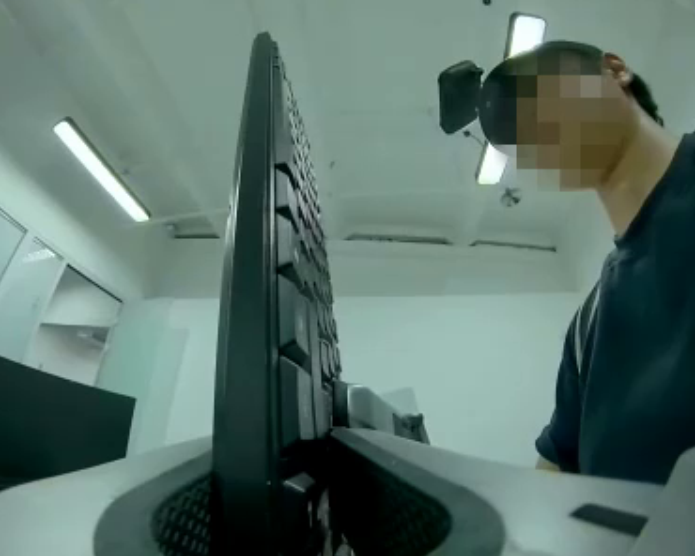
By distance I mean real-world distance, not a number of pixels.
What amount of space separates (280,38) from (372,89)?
2.762ft

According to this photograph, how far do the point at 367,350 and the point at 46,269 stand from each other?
10.930 feet

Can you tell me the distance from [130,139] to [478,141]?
3.437m

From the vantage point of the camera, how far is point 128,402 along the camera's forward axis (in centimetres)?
56.4

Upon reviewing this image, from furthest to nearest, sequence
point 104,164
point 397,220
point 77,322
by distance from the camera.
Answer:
point 397,220 → point 77,322 → point 104,164

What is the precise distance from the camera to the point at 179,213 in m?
3.174

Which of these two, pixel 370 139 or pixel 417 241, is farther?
pixel 417 241

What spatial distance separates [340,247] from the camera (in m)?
3.658

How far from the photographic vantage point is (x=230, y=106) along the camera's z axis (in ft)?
6.998

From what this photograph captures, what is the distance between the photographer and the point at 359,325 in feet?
9.913

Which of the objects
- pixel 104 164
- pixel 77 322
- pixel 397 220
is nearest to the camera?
pixel 104 164

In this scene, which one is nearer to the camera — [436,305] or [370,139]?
[370,139]

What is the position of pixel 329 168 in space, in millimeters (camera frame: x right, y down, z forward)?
(-163, -1144, 2871)

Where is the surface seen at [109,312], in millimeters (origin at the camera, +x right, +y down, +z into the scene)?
(-2843, 397, 2678)

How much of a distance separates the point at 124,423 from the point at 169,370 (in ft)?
8.175

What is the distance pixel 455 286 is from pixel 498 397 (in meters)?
1.333

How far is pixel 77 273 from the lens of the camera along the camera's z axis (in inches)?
86.47

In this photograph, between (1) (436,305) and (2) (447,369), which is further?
(1) (436,305)

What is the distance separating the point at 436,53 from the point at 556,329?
127.59 inches

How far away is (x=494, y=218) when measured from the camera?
3.564 m

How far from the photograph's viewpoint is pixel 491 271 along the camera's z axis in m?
3.580

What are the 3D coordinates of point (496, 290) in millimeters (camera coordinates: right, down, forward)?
(1853, 135, 3428)

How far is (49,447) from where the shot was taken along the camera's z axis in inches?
12.37
